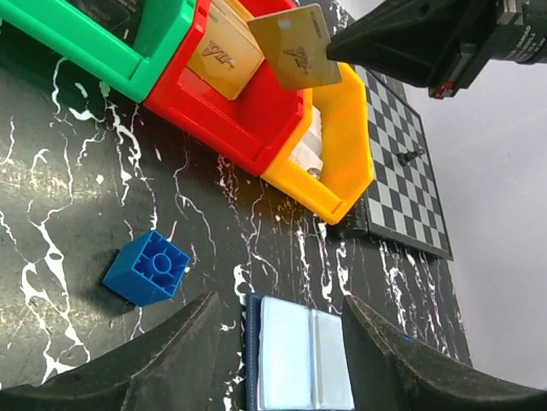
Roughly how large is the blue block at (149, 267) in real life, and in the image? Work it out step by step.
True size ≈ 4.8 cm
Edge pixels: (129, 301), (167, 240)
Apparent size = √((167 − 129)² + (301 − 240)²) = 72 px
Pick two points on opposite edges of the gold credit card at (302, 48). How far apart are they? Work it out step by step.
True size ≈ 5.2 cm
Edge pixels: (266, 59), (329, 41)
Apparent size = √((329 − 266)² + (59 − 41)²) = 66 px
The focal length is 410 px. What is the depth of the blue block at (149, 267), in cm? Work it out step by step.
Depth = focal length × true size ÷ apparent size = 410 × 4.8 ÷ 72 = 27.3 cm
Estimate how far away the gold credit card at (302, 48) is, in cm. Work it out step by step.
Depth = focal length × true size ÷ apparent size = 410 × 5.2 ÷ 66 = 32.3 cm
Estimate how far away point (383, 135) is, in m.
0.660
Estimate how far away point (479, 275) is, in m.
0.786
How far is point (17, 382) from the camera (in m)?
0.217
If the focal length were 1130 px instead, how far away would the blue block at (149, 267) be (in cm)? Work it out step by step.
Depth = focal length × true size ÷ apparent size = 1130 × 4.8 ÷ 72 = 75.3 cm
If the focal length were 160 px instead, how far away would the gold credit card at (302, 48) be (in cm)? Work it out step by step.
Depth = focal length × true size ÷ apparent size = 160 × 5.2 ÷ 66 = 12.6 cm
